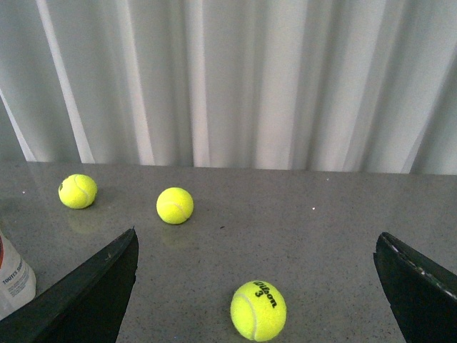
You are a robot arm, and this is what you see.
left/right shift for the can at pixel column 15, row 282: 26.8 centimeters to the left
distance from camera to the can at pixel column 15, row 282: 34.3 centimeters
Aim at the can at pixel column 15, row 282 image vertical direction: down
